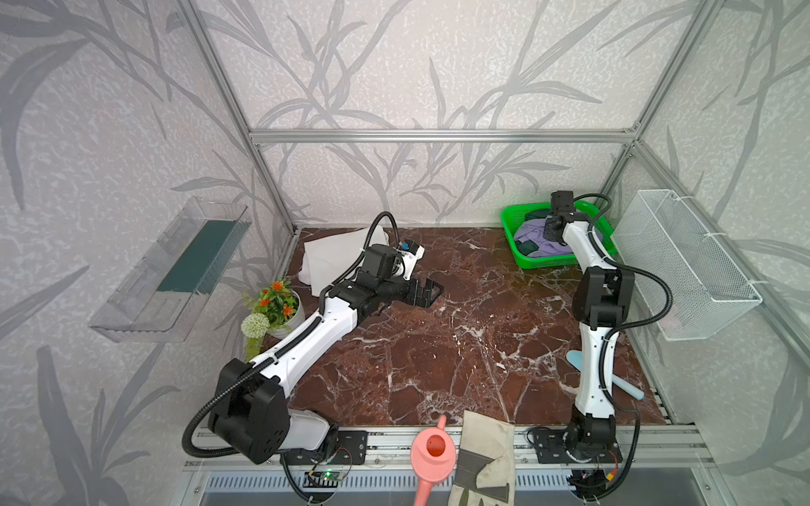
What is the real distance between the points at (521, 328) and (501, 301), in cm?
10.7
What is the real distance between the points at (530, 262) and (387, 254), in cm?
60.1
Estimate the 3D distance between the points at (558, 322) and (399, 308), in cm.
50.2
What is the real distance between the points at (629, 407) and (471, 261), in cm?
61.5
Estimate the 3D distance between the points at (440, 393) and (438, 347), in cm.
13.0
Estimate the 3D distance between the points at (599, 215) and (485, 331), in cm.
45.4
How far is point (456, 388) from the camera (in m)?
0.846
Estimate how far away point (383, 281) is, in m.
0.676
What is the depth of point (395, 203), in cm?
120.7
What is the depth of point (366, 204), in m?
1.212
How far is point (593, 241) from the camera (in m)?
0.711
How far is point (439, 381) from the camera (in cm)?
85.7
